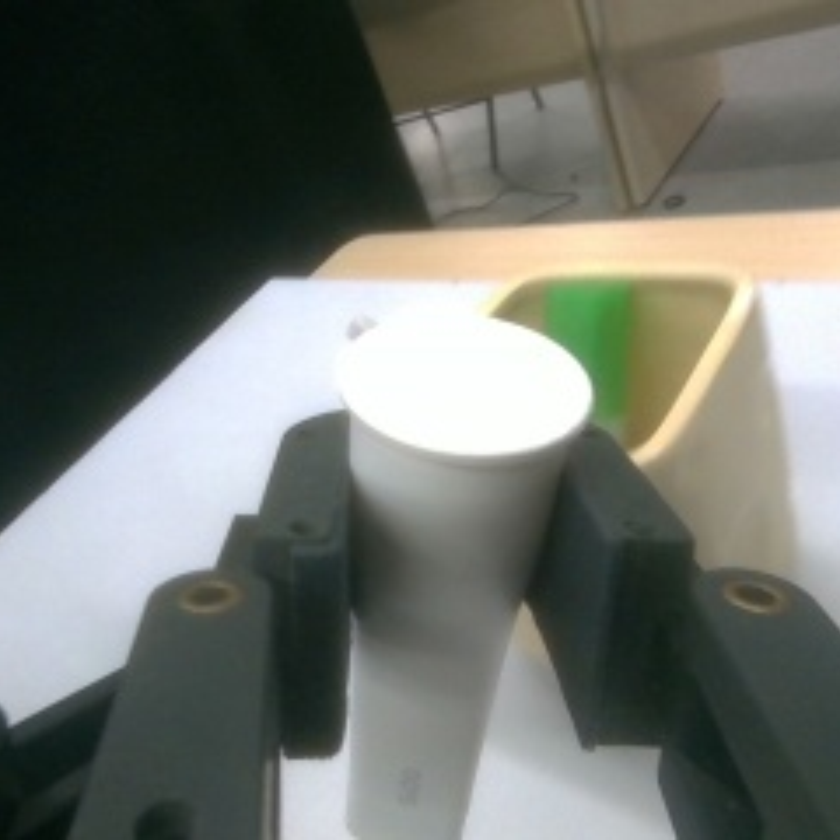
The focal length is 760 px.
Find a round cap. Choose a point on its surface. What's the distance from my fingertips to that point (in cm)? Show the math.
Where the fingertips would meet: pixel (433, 464), depth ≈ 11.2 cm
Round cap: pixel (460, 383), depth ≈ 8.9 cm
Ahead = object depth - fingertip depth = 8.9 - 11.2 = -2.3 cm
Right of the fingertips ≈ 0.1 cm
Down from the fingertips ≈ -1.1 cm
Total distance = sqrt(ahead^2 + right^2 + down^2) = sqrt((-2.3)^2 + 0.1^2 + (-1.1)^2) = 2.6 cm
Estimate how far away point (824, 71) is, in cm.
189.7
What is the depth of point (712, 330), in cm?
21.7
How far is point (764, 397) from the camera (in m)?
0.206
